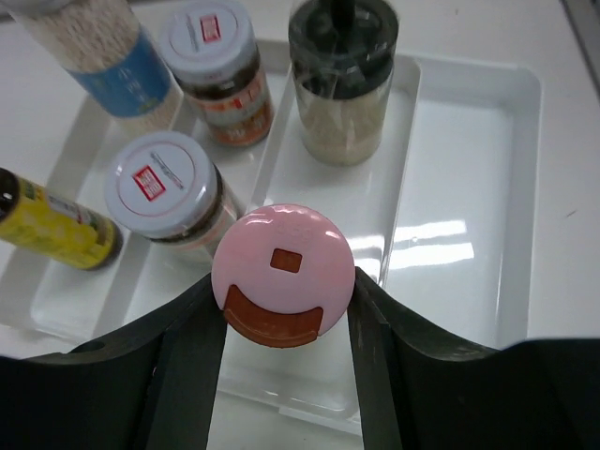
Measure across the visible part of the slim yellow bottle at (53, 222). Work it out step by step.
True span ≈ 3.7 cm
Opposite edges: (39, 252), (64, 200)
Span in pixels = sqrt((64 - 39)^2 + (252 - 200)^2) = 58 px
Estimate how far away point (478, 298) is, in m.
0.258
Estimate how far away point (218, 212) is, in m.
0.213
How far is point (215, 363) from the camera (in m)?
0.115
